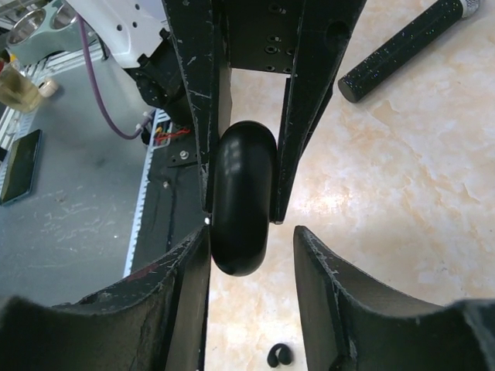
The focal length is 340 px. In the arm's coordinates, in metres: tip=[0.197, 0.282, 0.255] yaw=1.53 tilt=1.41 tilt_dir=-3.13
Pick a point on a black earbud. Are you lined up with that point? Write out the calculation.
Black earbud: pixel (280, 355)
Spot straight below the gripper: (251, 233)
Error right in the image ≈ -0.053 m (as if seen from straight overhead; perspective puts the point's pixel right of the landing spot)
Error up in the image ≈ -0.034 m
Image right, in the arm's axes = (cos(yaw), sin(yaw)) = (cos(1.53), sin(1.53)) = (0.041, 0.999)
Image up, in the arm's axes = (-sin(yaw), cos(yaw)) = (-0.999, 0.041)
Move = error right · image right + error up · image up = -0.053 · (0.041, 0.999) + (-0.034) · (-0.999, 0.041) = (0.032, -0.054) m
Target = tip + move = (0.197, 0.282) + (0.032, -0.054) = (0.229, 0.228) m
Distance to move = √(0.032² + (-0.054)²) = 0.063 m
Lined up (within 0.02 m)? 0.063 ≥ 0.02, so no
